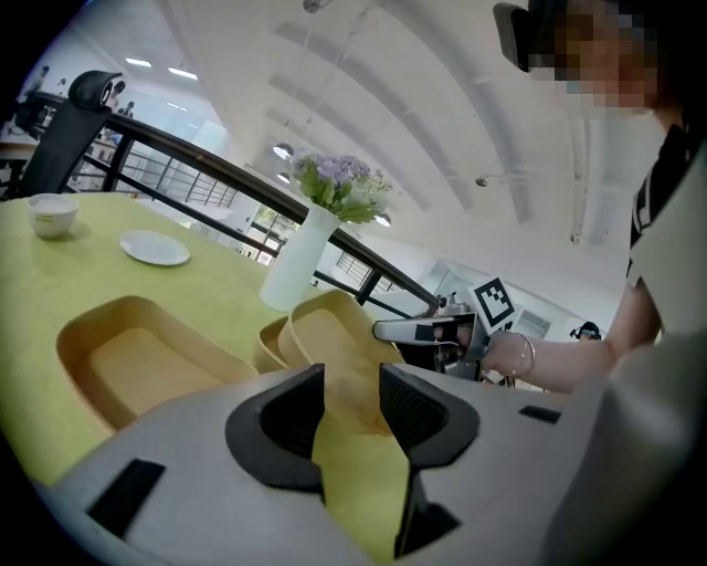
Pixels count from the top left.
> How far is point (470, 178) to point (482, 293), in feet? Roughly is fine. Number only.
13
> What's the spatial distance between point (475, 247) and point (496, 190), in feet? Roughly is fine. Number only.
5
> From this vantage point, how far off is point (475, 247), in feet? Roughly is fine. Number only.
12
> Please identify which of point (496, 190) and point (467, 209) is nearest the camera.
point (496, 190)
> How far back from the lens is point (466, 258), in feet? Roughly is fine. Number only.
12
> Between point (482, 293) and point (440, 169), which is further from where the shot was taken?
point (440, 169)
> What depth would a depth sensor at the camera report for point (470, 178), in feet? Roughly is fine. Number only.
9
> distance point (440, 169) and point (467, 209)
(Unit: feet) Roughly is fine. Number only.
4
